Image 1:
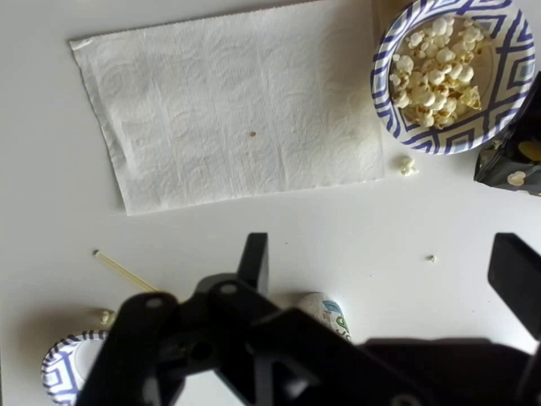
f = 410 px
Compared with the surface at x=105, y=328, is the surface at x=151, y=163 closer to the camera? yes
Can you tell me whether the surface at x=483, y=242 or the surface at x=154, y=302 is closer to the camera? the surface at x=154, y=302
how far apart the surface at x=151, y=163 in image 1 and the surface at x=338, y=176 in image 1 19.8 cm
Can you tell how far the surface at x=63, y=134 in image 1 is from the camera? 43.7 cm
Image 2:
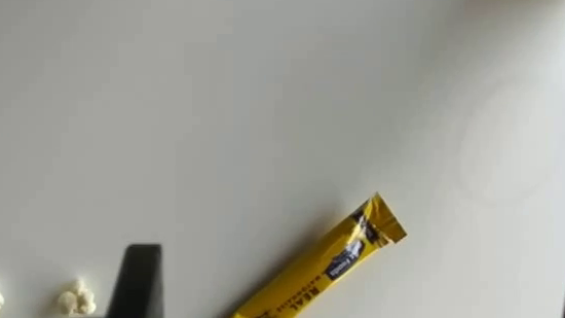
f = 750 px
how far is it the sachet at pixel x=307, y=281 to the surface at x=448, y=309 10.7 cm
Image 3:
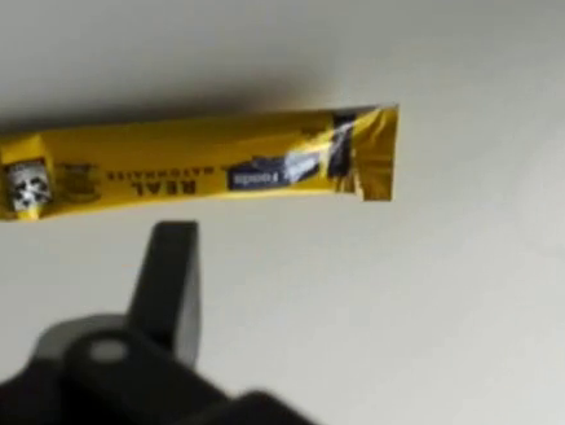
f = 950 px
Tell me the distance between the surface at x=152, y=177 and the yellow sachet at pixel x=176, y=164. 0.7 cm
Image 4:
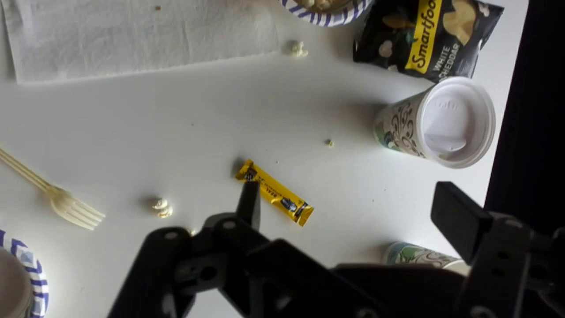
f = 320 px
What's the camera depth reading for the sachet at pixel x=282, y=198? 40.6 cm
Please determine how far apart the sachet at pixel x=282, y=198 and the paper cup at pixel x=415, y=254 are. 18.1 cm
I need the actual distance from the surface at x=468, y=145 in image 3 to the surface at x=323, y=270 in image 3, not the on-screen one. 5.8 cm
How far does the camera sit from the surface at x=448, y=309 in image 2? 43.0 cm
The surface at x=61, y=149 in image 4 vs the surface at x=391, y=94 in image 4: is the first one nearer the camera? yes
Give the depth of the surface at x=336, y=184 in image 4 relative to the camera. 43.4 cm
